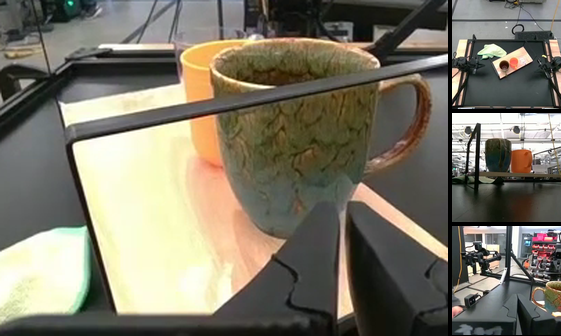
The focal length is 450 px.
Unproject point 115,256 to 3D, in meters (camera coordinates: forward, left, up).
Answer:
(0.316, 0.070, -0.058)

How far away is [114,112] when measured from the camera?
528mm

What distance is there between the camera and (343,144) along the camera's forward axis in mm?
250

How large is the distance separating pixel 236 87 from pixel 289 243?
173mm

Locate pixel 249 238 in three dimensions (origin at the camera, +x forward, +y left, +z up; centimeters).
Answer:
(31.0, -1.9, -4.8)

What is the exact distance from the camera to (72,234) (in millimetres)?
377

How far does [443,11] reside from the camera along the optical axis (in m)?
0.920

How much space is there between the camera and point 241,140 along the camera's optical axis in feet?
0.855

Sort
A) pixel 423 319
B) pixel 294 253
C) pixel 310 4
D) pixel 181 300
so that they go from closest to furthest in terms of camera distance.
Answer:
pixel 423 319 → pixel 294 253 → pixel 181 300 → pixel 310 4

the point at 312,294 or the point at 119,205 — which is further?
the point at 119,205

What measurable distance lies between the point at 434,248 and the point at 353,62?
0.447ft

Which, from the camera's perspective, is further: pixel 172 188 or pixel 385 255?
pixel 172 188

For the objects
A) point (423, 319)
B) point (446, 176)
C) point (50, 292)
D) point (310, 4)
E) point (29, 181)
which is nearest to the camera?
point (423, 319)

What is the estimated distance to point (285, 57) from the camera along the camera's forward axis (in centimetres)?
31.6

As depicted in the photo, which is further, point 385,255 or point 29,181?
point 29,181

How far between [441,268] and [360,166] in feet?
0.699

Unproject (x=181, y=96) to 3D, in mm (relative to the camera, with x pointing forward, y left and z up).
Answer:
(555, 49, 87)

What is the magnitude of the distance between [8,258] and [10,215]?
0.092 m

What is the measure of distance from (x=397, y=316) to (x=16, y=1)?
14.633 feet

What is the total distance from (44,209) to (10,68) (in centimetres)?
38.8

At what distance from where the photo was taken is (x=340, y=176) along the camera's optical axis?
0.263 meters

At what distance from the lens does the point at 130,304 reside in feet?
0.905

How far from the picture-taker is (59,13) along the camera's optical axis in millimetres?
4245
